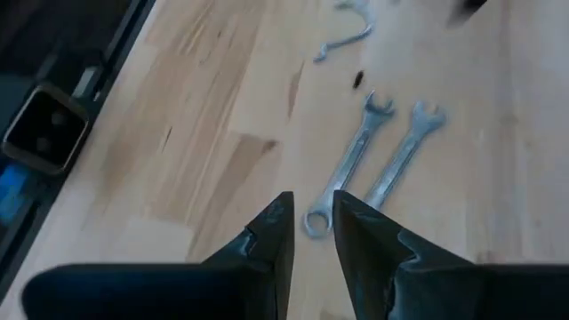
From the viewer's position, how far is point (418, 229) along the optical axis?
0.192 meters

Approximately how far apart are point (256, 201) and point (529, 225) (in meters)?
0.188

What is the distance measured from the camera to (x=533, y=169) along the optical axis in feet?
0.687

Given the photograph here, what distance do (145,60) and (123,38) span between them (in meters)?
0.031

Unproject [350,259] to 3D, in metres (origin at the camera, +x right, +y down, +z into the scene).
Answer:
(0.021, 0.031, 0.088)

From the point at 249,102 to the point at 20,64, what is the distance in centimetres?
18.6

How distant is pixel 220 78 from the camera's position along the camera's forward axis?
226 millimetres

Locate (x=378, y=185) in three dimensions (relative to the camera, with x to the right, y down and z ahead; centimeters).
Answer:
(6.6, 1.9, 20.1)

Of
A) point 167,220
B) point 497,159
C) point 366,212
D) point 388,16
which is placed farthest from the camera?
point 388,16

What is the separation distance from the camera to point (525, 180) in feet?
0.677

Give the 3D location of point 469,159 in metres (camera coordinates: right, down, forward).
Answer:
(0.137, 0.001, 0.210)

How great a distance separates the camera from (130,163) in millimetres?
201

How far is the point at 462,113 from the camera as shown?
0.223m

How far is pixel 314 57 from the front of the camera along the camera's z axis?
23.6 cm

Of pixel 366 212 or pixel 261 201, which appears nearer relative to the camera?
pixel 366 212

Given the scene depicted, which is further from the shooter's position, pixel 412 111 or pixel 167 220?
pixel 412 111

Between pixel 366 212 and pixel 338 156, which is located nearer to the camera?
pixel 366 212

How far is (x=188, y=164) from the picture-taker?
202 millimetres

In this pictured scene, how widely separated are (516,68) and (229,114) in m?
0.242

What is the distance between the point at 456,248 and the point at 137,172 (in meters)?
0.222

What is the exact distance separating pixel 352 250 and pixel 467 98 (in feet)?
0.672

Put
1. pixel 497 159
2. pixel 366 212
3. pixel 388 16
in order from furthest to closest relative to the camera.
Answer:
pixel 388 16, pixel 497 159, pixel 366 212

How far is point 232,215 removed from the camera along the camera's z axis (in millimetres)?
191
